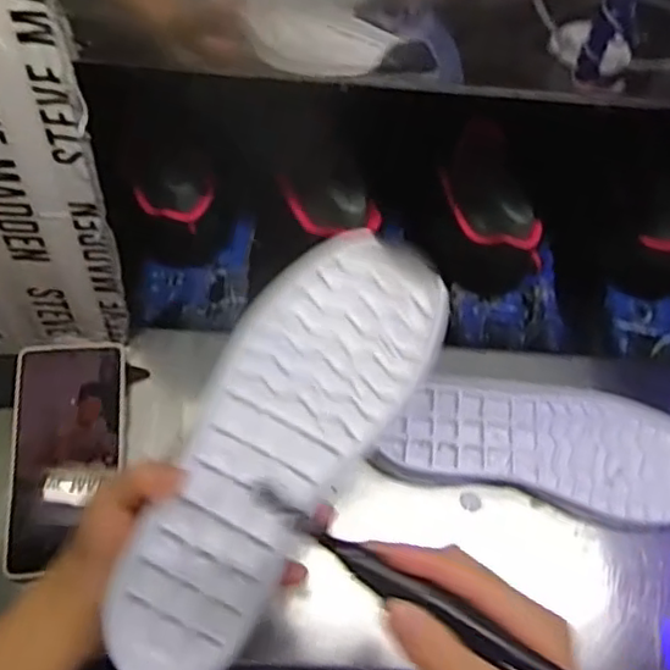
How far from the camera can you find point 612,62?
0.839 metres

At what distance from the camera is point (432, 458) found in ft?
1.877

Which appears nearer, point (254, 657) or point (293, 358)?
point (293, 358)

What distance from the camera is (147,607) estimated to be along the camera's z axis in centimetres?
41.0

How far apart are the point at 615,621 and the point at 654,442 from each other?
0.453 ft

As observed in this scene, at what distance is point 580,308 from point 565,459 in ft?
0.556

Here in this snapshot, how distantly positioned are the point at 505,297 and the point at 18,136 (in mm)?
432

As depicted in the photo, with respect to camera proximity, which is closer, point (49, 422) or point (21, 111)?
point (21, 111)

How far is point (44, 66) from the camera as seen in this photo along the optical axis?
368 millimetres

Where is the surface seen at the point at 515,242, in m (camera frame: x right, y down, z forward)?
(0.148, -0.076, 0.616)

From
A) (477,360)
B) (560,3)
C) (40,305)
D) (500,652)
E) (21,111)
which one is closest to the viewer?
(500,652)

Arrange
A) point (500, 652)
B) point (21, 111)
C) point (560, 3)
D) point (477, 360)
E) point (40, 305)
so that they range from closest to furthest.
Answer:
point (500, 652), point (21, 111), point (40, 305), point (477, 360), point (560, 3)

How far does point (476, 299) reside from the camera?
0.681 meters

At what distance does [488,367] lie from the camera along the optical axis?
61.4 centimetres

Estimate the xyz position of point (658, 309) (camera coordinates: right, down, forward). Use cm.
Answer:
(29.1, -2.3, 68.4)

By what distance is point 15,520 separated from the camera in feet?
1.719

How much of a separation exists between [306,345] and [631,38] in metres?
0.644

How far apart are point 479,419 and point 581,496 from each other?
0.306 feet

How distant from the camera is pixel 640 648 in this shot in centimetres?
54.4

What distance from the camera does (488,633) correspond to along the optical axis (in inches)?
12.50

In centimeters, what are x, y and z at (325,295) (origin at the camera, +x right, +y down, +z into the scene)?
(-0.5, -2.2, 41.7)

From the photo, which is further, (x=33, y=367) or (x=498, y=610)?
(x=33, y=367)

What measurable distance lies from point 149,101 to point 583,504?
45.3 centimetres
